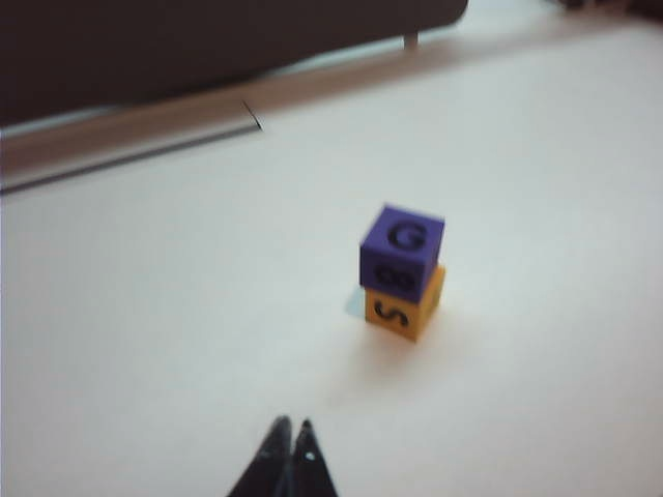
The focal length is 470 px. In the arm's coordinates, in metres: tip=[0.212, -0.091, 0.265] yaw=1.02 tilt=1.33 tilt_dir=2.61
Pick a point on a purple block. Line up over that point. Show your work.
Purple block: pixel (401, 245)
Going straight down, the gripper lands: below the image
Gap right in the image ≈ 0.043 m
Gap up in the image ≈ 0.211 m
Image right, in the arm's axes = (cos(yaw), sin(yaw)) = (cos(1.02), sin(1.02)) = (0.523, 0.852)
Image up, in the arm's axes = (-sin(yaw), cos(yaw)) = (-0.852, 0.523)
Move = gap right × image right + gap up × image up = 0.043 × (0.523, 0.852) + 0.211 × (-0.852, 0.523) = (-0.157, 0.147) m
New position = tip + move = (0.212, -0.091) + (-0.157, 0.147) = (0.055, 0.056) m
Distance to move = √((-0.157)² + 0.147²) = 0.215 m
Lined up before moving (within 0.02 m)? 0.215 ≥ 0.02, so no
